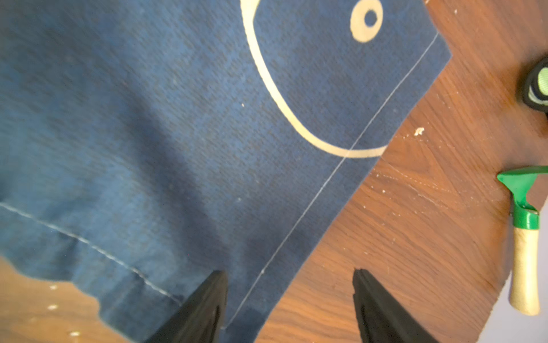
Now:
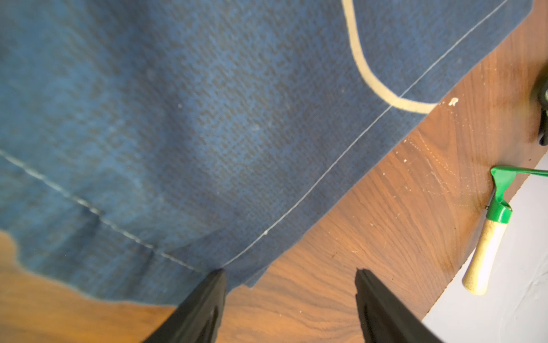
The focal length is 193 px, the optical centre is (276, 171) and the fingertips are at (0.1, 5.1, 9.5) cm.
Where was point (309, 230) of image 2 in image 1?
[303, 266]
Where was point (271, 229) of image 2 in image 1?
[266, 267]
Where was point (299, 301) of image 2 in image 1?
[310, 332]
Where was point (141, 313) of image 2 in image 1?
out of view
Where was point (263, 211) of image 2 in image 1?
[257, 256]
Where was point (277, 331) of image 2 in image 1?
out of view
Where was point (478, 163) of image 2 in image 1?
[476, 173]
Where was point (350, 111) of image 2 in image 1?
[311, 170]
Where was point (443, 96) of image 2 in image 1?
[391, 138]
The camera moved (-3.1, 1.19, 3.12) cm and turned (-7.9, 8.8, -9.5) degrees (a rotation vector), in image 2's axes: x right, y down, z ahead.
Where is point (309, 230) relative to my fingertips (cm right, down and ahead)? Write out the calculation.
Match in image 1: (303, 266)
Lens distortion: small
Without the rotation = (303, 266) rotated by (7.9, -8.8, 9.5) degrees = (260, 235)
Shift in x = 260 - 309 = -49 px
Pixels from centre = 260 - 276 = -16 px
Depth = (focal length * move right - pixels from centre * move ahead) / shift = (193 * (-3.1) - (-16) * 3.12) / (-49) = (-598.3 - (-49.92)) / (-49) = -548.38 / (-49) = 11.2 cm
Right of the camera: about 1.9 cm
Down from the camera: about 3.2 cm
Offset = (right, down, depth) - fingertips = (1.9, 3.2, 11.2) - (0.1, 5.1, 9.5) = (1.8, -1.9, 1.7) cm
Would closing now pinch that exact spot? no
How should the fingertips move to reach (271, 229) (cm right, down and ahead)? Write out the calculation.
Match in image 1: (266, 267)
Lens distortion: small
Without the rotation = (266, 267) rotated by (7.9, -8.8, 9.5) degrees = (224, 233)
Shift in x = 224 - 271 = -47 px
Pixels from centre = 224 - 276 = -52 px
Depth = (focal length * move right - pixels from centre * move ahead) / shift = (193 * (-3.1) - (-52) * 3.12) / (-47) = (-598.3 - (-162.24)) / (-47) = -436.06 / (-47) = 9.3 cm
Right of the camera: about -0.2 cm
Down from the camera: about 2.6 cm
Offset = (right, down, depth) - fingertips = (-0.2, 2.6, 9.3) - (0.1, 5.1, 9.5) = (-0.3, -2.5, -0.2) cm
Would closing now pinch that exact spot? no
